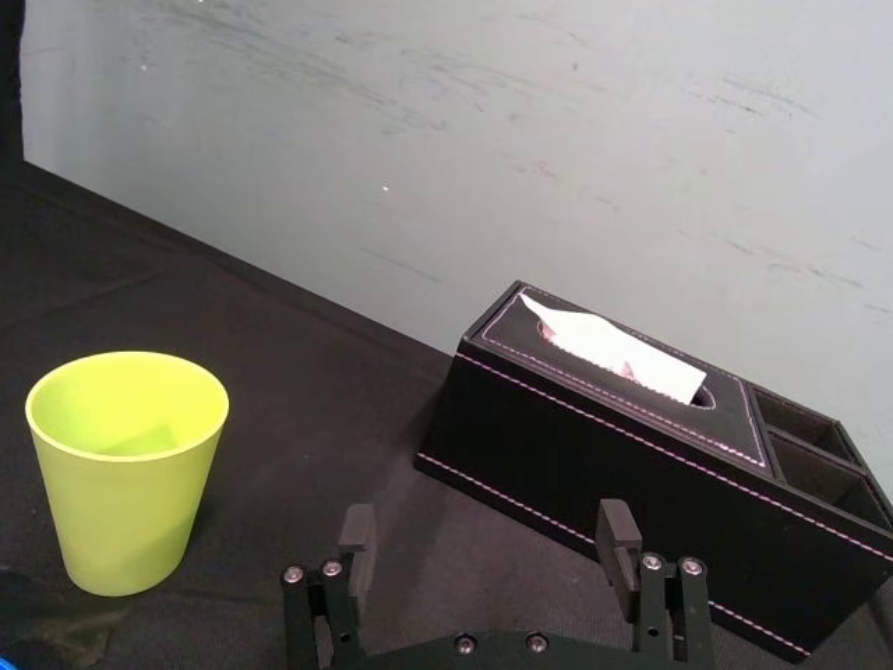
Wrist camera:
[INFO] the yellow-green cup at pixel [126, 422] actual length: 93 mm
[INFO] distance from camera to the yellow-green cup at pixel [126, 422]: 226 mm
